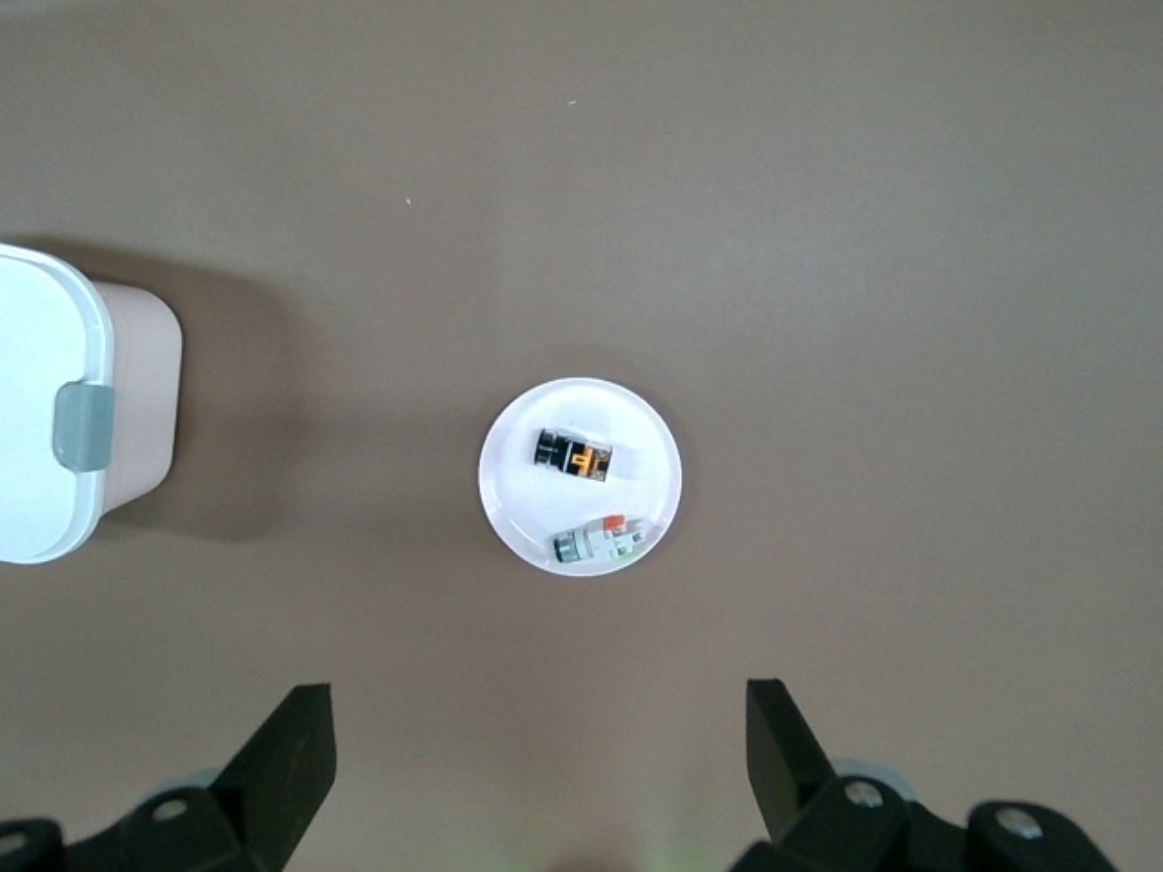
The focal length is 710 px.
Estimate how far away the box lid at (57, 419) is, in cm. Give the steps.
Physical size ~ 22.1 cm
Opposite edges: (57, 260), (57, 556)
Apparent size = 556 - 260 = 296 px
Distance from the camera = focal length * physical size / apparent size = 710 * 22.1 / 296 = 53.0 cm
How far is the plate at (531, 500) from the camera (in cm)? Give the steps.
Physical size ~ 18.4 cm
Opposite edges: (478, 477), (680, 477)
Apparent size = 680 - 478 = 202 px
Distance from the camera = focal length * physical size / apparent size = 710 * 18.4 / 202 = 64.7 cm
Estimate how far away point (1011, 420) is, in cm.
62.8
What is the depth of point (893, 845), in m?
0.094
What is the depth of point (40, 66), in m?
0.624
